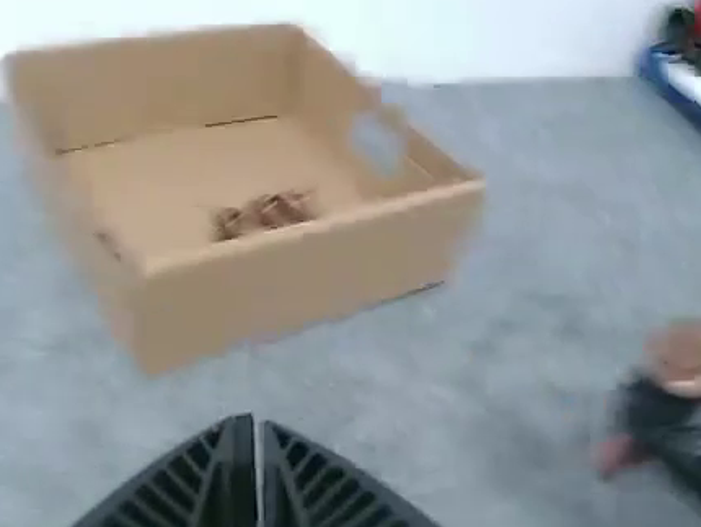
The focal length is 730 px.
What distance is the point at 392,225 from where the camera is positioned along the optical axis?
0.356 metres

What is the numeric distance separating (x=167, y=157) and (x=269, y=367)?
0.563ft

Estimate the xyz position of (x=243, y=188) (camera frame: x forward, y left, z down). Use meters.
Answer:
(0.438, 0.064, -0.045)

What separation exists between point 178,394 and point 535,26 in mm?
465

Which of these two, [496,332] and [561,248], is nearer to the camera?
[496,332]

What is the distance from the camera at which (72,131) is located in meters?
0.438

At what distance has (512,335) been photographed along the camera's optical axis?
390 mm

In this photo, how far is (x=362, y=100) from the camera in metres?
0.466

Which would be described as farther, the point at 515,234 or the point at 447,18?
the point at 447,18

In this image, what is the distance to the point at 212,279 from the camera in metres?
0.306

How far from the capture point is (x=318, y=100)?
0.501 meters

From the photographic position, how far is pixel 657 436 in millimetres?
175

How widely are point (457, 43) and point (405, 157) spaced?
8.54 inches

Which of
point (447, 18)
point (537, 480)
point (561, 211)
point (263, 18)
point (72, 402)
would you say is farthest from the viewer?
point (447, 18)

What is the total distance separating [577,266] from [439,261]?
0.098m

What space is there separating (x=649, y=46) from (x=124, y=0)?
1.512ft

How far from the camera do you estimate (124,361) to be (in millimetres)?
323

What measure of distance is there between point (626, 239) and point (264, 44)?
0.262 metres

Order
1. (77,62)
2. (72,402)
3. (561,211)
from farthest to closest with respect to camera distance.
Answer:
(561,211)
(77,62)
(72,402)

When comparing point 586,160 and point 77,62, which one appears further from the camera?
point 586,160

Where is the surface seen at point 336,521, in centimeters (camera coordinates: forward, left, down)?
(10.1, 0.2, 3.6)

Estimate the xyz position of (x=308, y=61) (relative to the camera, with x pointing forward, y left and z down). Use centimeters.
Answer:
(49.8, 2.8, -13.4)

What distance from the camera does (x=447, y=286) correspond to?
0.410 m
